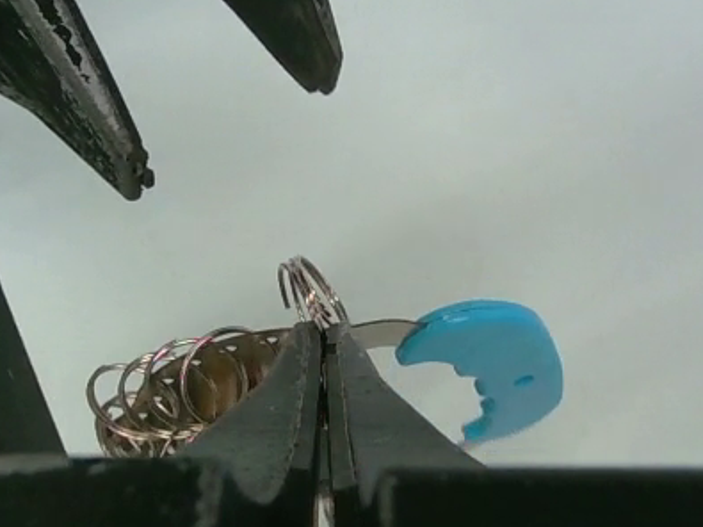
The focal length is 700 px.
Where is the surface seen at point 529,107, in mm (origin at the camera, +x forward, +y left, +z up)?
(573, -146, 128)

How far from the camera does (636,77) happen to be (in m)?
0.61

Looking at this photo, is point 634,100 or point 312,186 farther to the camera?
point 634,100

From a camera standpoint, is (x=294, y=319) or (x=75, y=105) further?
(x=294, y=319)

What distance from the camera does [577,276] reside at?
50.1cm

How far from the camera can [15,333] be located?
1.384ft

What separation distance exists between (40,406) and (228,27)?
335 mm

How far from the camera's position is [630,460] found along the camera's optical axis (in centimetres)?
44.1

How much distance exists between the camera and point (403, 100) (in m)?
0.56

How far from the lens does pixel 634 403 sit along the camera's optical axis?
1.509ft

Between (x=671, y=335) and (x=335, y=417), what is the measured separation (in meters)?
0.46

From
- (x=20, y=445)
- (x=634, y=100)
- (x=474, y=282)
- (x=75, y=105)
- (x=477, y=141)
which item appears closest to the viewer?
(x=75, y=105)

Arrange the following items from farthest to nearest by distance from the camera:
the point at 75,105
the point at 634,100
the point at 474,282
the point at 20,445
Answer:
the point at 634,100
the point at 474,282
the point at 20,445
the point at 75,105

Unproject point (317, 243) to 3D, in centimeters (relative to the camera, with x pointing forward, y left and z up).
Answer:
(48.2, 2.3, 1.4)

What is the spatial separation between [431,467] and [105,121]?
8.6 cm

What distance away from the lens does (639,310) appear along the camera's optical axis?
495 mm

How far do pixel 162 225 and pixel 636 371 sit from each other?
33.5 cm

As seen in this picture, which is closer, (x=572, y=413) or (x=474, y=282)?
(x=572, y=413)

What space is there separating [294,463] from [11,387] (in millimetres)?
387

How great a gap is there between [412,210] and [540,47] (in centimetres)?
22.0

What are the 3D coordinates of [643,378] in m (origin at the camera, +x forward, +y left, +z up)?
(0.470, -0.195, -0.077)

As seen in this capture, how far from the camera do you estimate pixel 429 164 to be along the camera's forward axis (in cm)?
53.0

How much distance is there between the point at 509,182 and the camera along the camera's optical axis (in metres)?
0.53
